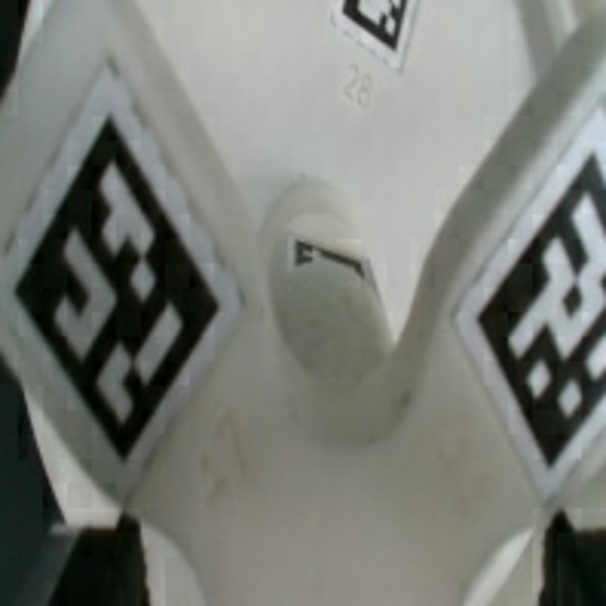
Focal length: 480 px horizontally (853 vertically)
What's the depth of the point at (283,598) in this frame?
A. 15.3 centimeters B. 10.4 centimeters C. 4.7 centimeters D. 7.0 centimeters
D. 7.0 centimeters
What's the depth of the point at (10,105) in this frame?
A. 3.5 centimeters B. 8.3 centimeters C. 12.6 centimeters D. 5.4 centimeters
D. 5.4 centimeters
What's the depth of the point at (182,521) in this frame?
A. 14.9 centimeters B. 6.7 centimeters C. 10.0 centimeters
B. 6.7 centimeters
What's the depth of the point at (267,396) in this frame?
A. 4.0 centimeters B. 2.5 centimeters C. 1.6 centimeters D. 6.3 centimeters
D. 6.3 centimeters
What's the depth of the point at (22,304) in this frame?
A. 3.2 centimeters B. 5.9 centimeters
B. 5.9 centimeters
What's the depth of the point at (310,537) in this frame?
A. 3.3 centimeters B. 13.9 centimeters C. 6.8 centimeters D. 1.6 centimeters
C. 6.8 centimeters
